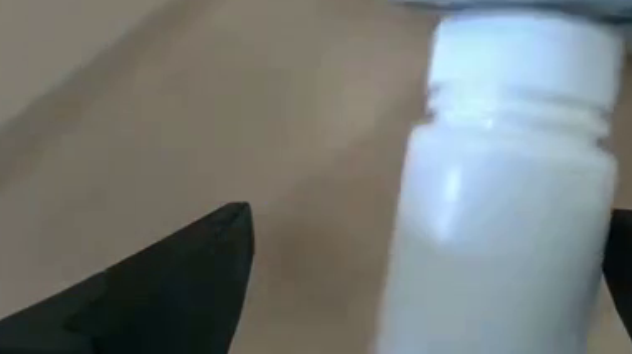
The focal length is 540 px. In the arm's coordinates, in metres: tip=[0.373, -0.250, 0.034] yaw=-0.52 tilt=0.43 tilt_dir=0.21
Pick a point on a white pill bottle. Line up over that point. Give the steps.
White pill bottle: at (498, 228)
Where the gripper would land: (428, 226)
Offset right in the image ≈ 0.003 m
Offset up in the image ≈ 0.004 m
Image right, in the arm's axes = (cos(yaw), sin(yaw)) = (cos(-0.52), sin(-0.52)) = (0.868, -0.497)
Image up, in the arm's axes = (-sin(yaw), cos(yaw)) = (0.497, 0.868)
Move = offset right · image right + offset up · image up = 0.003 · (0.868, -0.497) + 0.004 · (0.497, 0.868) = (0.005, 0.002) m
New position = tip + move = (0.373, -0.250) + (0.005, 0.002) = (0.378, -0.248) m
Distance to move = √(0.005² + 0.002²) = 0.005 m
Lined up before moving (within 0.02 m)? 0.005 < 0.02, so yes
